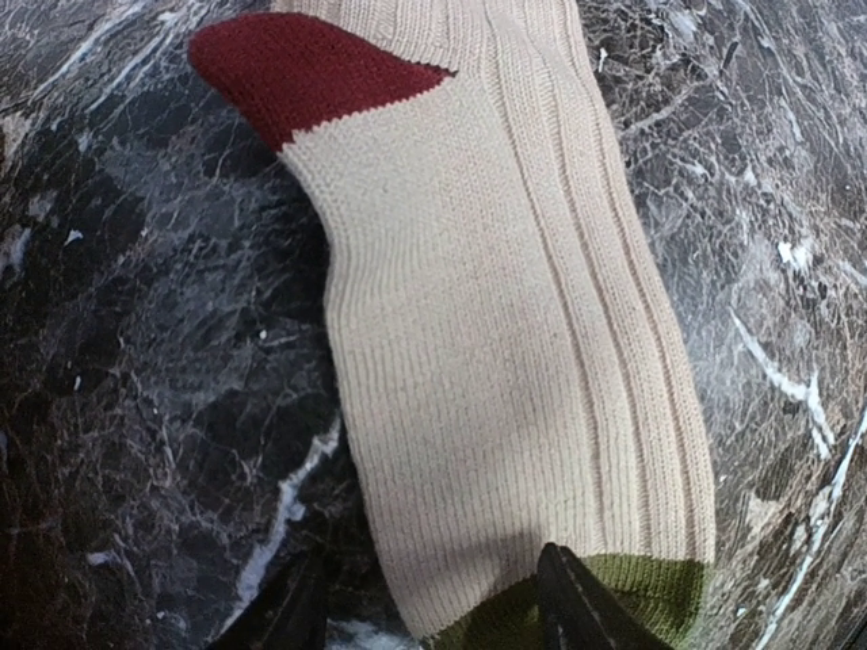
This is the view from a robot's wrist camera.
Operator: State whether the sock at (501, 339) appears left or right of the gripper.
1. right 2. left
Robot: 1
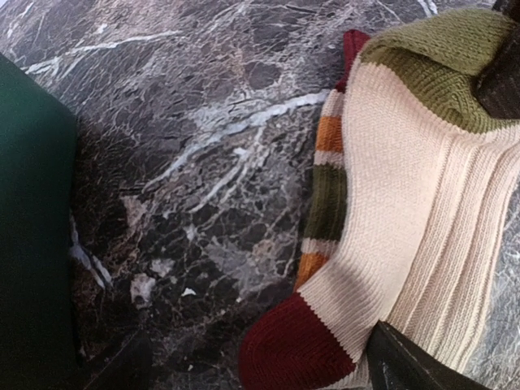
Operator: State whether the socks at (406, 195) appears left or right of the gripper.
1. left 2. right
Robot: 2
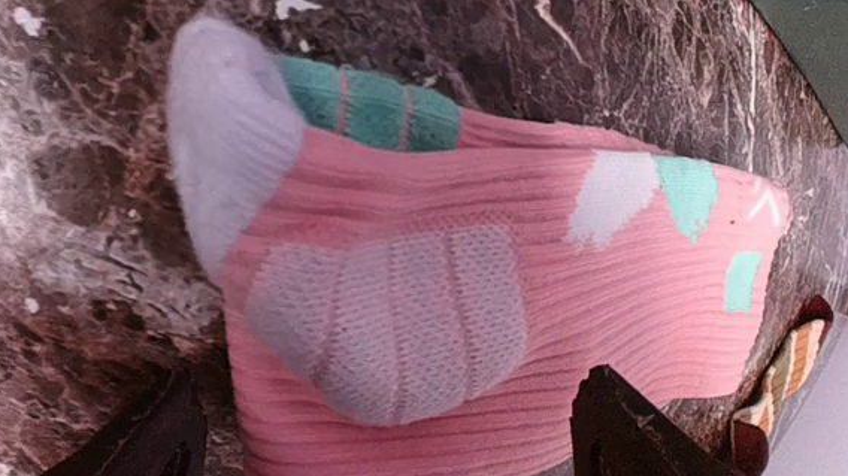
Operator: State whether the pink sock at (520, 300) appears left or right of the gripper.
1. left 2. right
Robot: 2
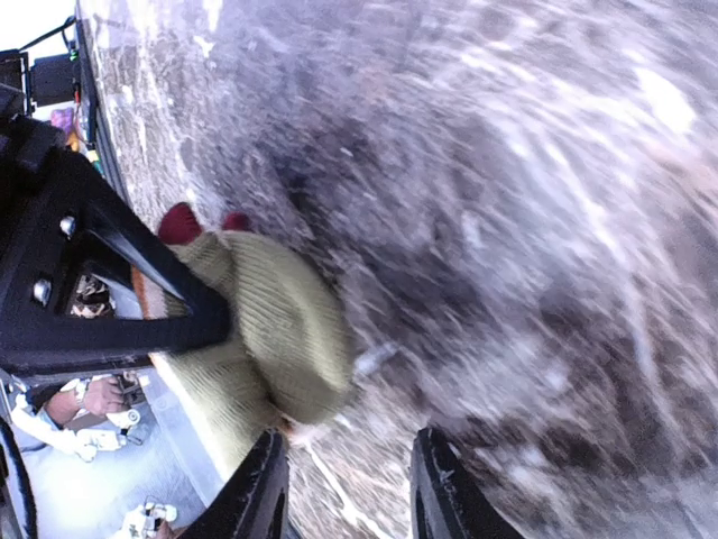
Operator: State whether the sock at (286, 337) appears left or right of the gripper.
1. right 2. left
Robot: 2
